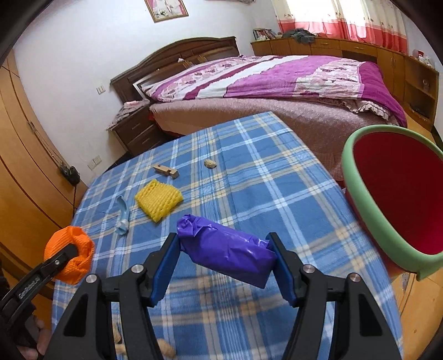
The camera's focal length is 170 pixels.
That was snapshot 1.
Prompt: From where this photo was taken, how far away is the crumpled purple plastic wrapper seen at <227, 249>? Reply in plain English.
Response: 10.2 cm from the camera.

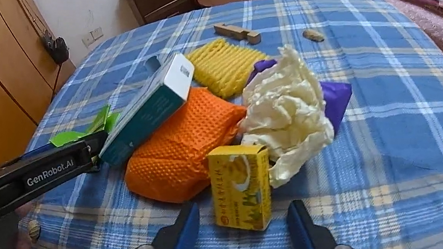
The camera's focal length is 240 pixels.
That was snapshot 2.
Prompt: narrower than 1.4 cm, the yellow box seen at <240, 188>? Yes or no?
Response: no

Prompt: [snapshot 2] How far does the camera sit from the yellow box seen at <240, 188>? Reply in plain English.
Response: Roughly 11.2 cm from the viewpoint.

